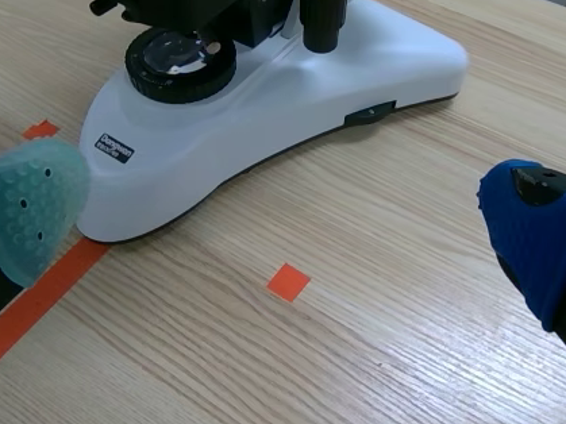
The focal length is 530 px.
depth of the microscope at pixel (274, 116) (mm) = 332
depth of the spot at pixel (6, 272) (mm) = 100
